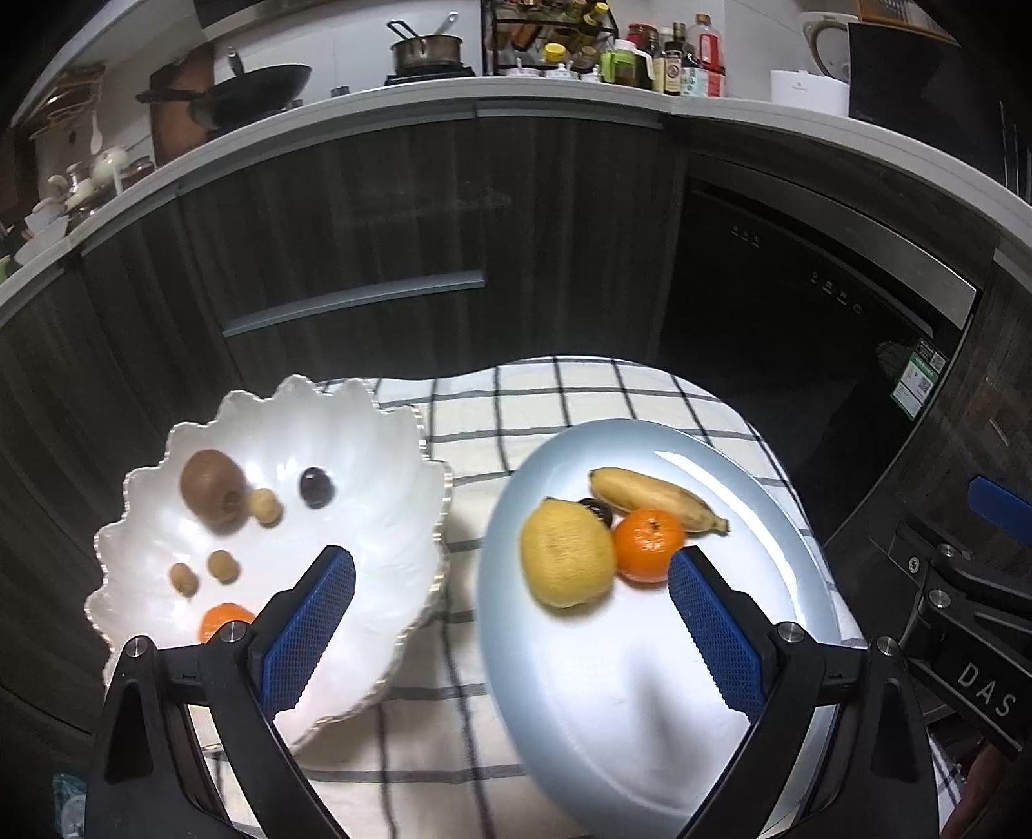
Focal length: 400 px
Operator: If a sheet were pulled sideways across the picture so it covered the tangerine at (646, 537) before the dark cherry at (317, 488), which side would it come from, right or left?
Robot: Right.
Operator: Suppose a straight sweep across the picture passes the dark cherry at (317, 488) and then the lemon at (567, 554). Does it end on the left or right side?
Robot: Right.
